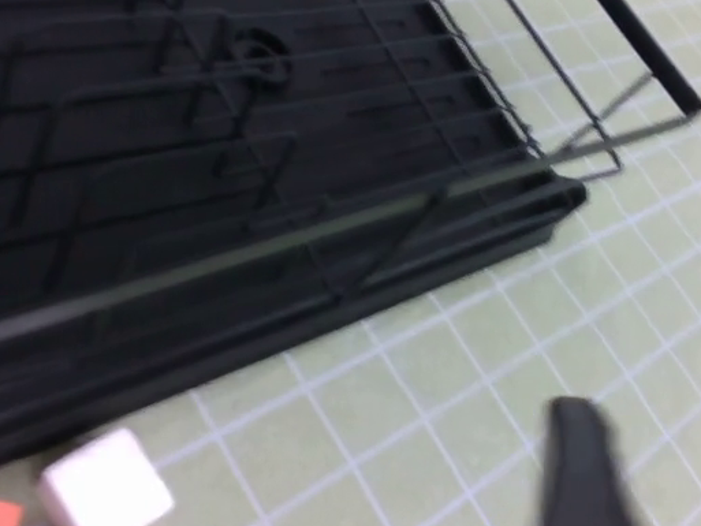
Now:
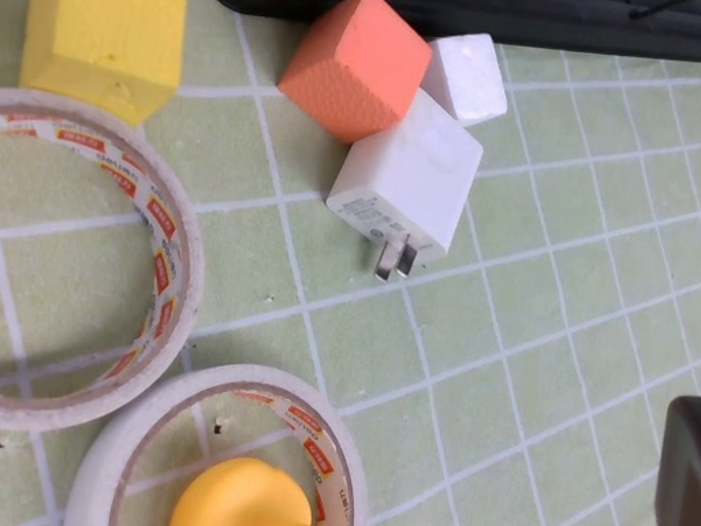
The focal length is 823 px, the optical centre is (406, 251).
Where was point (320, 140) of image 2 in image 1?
out of view
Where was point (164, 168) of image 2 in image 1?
out of view
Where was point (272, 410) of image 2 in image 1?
out of view
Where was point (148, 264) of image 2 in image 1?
out of view
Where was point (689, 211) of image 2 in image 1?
[512, 451]
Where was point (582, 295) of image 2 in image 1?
out of view
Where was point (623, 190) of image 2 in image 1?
[410, 476]
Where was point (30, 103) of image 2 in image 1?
out of view
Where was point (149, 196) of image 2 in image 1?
out of view
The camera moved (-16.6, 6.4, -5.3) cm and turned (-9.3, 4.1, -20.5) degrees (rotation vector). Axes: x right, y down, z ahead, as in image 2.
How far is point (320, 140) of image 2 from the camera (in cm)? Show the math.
In image 1: out of view, so can't triangulate
Estimated depth ~ 31.4 cm
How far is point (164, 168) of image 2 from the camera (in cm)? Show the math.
In image 1: out of view, so can't triangulate
Estimated depth ~ 25.2 cm
